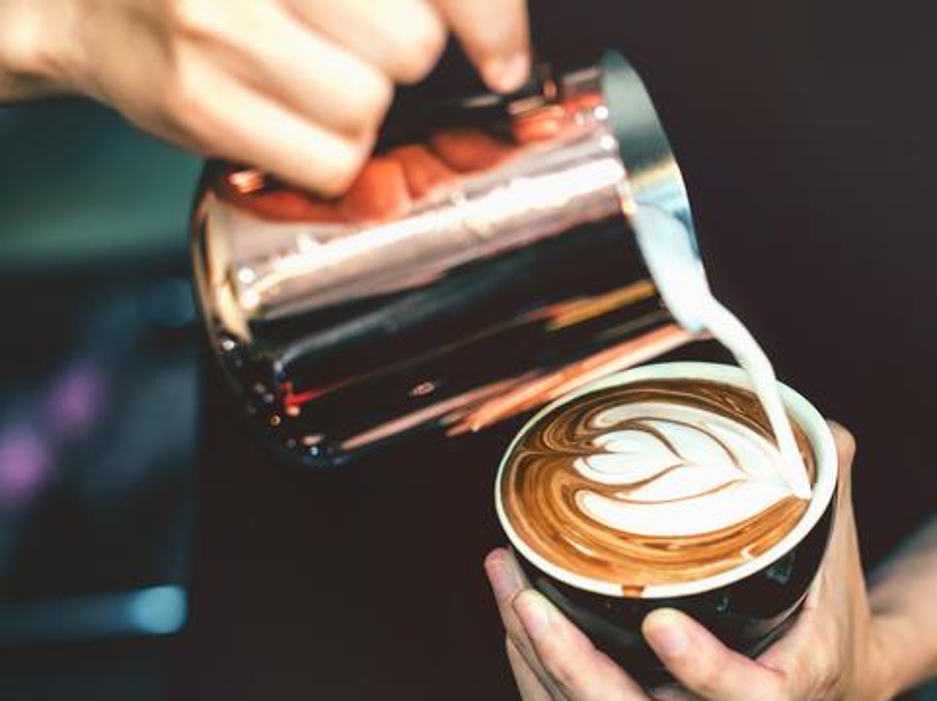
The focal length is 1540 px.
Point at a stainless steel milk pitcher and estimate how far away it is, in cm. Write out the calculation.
Position in the image: (450, 269)
Endpoints: (213, 347), (680, 187)
Apparent size = √((680 - 213)² + (347 - 187)²) = 494 px
True size ≈ 11.1 cm
Depth = focal length × true size / apparent size = 1540 × 11.1 / 494 = 34.6 cm
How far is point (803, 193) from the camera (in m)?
0.623
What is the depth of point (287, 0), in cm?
33.2
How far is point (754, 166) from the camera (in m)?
0.619
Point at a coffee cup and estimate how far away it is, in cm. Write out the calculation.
Position in the image: (713, 596)
Endpoints: (558, 604), (834, 491)
Apparent size = √((834 - 558)² + (604 - 491)²) = 298 px
True size ≈ 7.6 cm
Depth = focal length × true size / apparent size = 1540 × 7.6 / 298 = 39.3 cm
